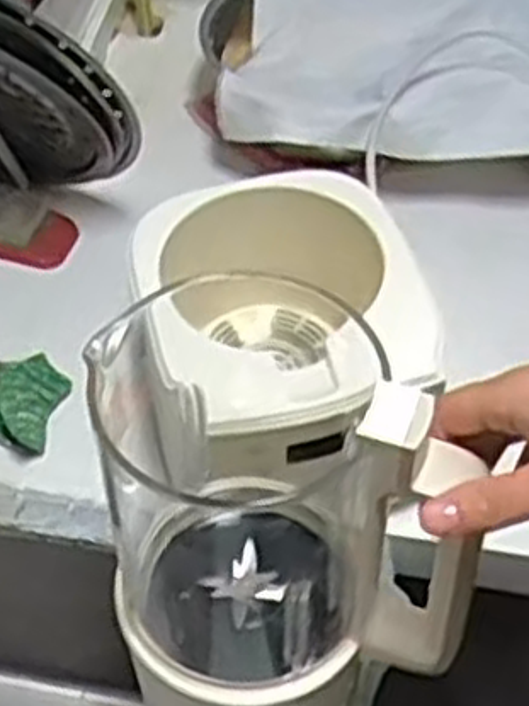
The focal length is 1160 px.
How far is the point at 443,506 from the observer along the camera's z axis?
0.457 m

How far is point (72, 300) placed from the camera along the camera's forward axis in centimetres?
90.0

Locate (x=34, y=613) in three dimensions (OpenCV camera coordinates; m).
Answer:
(-0.171, 0.194, 0.846)

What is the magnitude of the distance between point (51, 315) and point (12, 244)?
7.5 cm

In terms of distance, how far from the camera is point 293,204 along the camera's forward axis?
2.592 ft

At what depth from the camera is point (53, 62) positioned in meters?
0.778

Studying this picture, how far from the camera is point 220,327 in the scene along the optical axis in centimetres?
81.4

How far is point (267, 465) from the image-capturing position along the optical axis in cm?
68.1

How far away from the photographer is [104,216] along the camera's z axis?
945 mm

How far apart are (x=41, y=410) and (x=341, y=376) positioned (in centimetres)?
24.9

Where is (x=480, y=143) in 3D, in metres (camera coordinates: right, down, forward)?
(0.162, -0.158, 0.894)

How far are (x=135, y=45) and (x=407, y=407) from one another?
0.729m

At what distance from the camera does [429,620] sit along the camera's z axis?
0.575 meters

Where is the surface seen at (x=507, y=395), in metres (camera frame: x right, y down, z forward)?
(0.095, 0.017, 0.463)

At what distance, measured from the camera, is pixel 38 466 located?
2.612 ft
